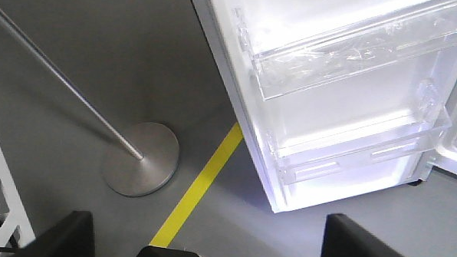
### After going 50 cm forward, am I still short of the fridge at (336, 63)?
Nope

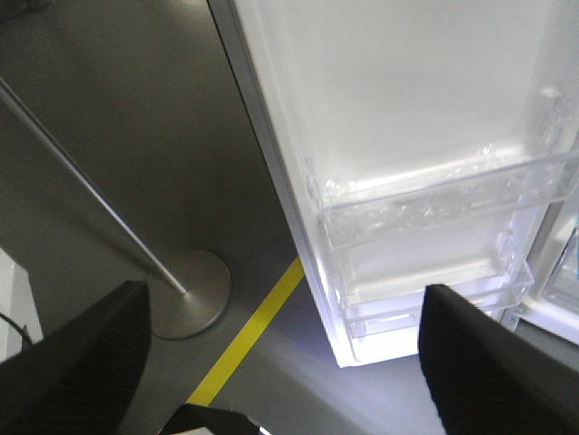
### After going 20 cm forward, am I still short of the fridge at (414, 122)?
Yep

